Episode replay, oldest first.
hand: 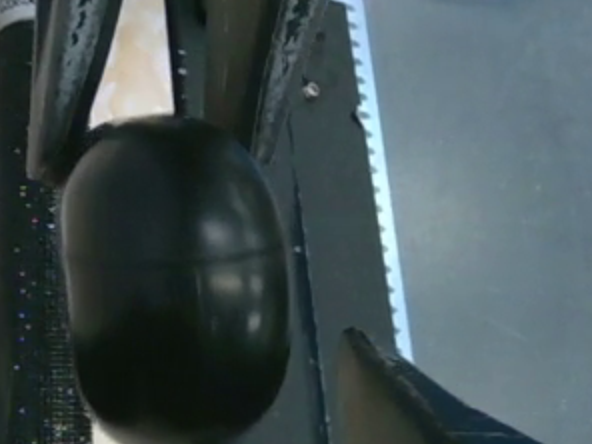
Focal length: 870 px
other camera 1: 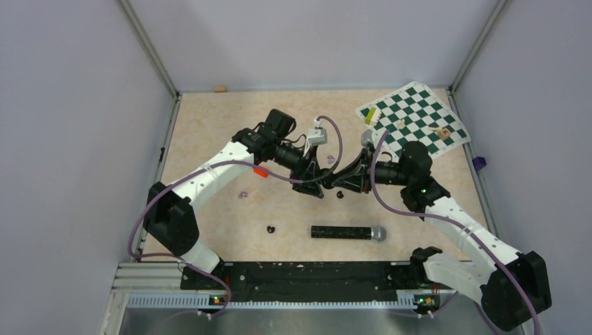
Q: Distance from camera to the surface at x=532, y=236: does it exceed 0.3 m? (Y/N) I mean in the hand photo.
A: Y.
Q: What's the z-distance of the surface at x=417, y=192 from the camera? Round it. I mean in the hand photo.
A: 0.50 m.
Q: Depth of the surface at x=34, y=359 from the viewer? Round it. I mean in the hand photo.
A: 0.31 m.
